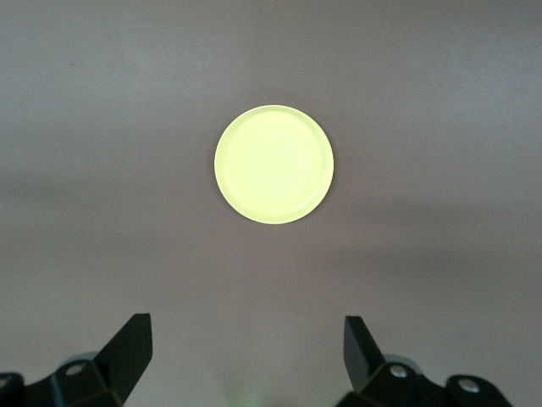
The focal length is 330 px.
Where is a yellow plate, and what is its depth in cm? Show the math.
Location: (273, 157)
Edge pixels: (214, 164), (333, 164)
Apparent size = 333 - 214 = 119 px
Physical size ≈ 18.7 cm
Distance = focal length * physical size / apparent size = 330 * 18.7 / 119 = 51.9 cm
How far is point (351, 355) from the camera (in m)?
0.14
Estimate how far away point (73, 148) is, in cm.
53.6
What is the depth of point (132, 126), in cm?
52.4
